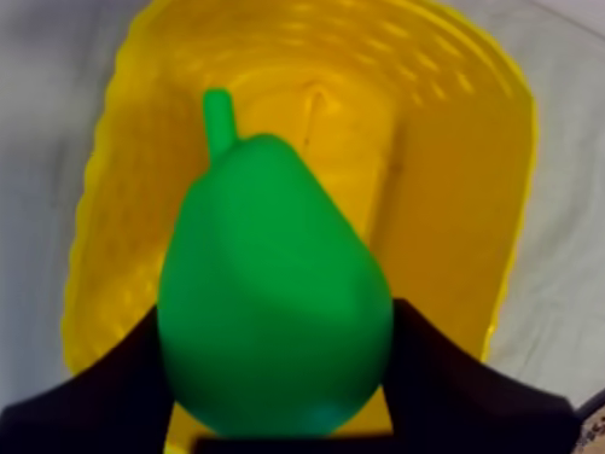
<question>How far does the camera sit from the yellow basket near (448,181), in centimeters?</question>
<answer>24.9</answer>
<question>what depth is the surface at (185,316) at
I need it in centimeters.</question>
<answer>11.0</answer>
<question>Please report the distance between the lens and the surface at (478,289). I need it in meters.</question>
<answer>0.210</answer>
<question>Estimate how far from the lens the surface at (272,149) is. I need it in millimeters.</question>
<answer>121</answer>
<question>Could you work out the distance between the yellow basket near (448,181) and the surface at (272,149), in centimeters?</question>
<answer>15.5</answer>
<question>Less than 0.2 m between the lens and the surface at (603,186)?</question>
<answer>no</answer>
